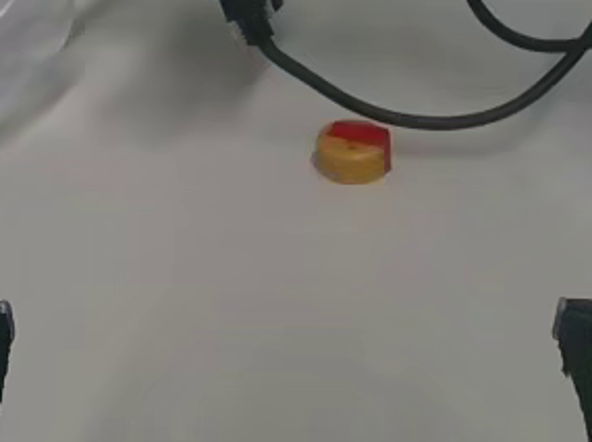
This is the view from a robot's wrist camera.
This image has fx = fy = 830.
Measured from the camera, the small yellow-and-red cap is 12 inches away.
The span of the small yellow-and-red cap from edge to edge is 1 inch.
